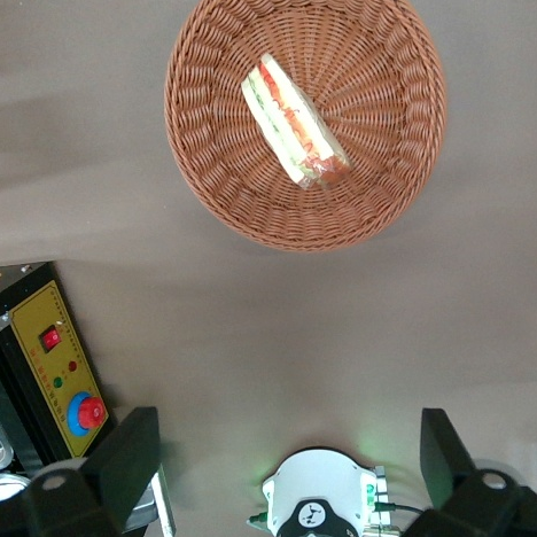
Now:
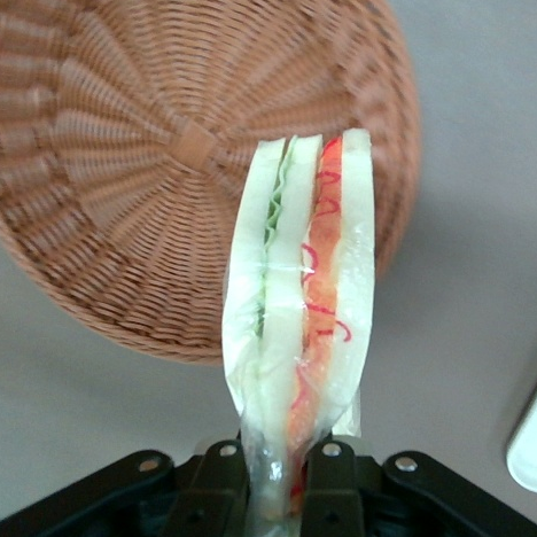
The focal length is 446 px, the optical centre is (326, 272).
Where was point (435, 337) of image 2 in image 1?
[488, 170]
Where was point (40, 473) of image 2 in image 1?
[272, 385]
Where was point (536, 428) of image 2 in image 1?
out of view
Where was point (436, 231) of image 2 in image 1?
[462, 102]
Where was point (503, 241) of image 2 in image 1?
[504, 90]
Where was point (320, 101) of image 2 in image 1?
[366, 56]
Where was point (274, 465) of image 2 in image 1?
moved
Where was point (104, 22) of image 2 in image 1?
[229, 69]
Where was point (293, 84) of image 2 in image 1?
[347, 54]
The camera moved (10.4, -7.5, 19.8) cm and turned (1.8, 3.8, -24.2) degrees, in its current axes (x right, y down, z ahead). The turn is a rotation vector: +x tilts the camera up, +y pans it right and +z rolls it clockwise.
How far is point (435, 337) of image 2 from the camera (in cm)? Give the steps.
Same point in image 1: (488, 170)
Lens distortion: small
Corrected for the turn = (488, 170) rotated by (-1.8, -3.8, 24.2) degrees = (479, 253)
Disparity in y = 253 - 337 = -84 px
Pixels from centre = 253 - 272 = -19 px
Depth = (focal length · move down - pixels from centre · move ahead) / disparity = (446 · (-7.5) - (-19) · 19.8) / (-84) = (-3345 - (-376.2)) / (-84) = -2968.8 / (-84) = 35.3 cm
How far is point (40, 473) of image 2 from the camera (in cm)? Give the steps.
Same point in image 1: (272, 385)
Lens distortion: small
Corrected for the turn = (272, 385) rotated by (-1.8, -3.8, 24.2) degrees = (196, 362)
Disparity in x = 196 - 40 = 156 px
Pixels from centre = 196 - 326 = -130 px
Depth = (focal length · move right - pixels from centre · move ahead) / disparity = (446 · 10.4 - (-130) · 19.8) / 156 = (4638.4 - (-2574)) / 156 = 7212.4 / 156 = 46.2 cm
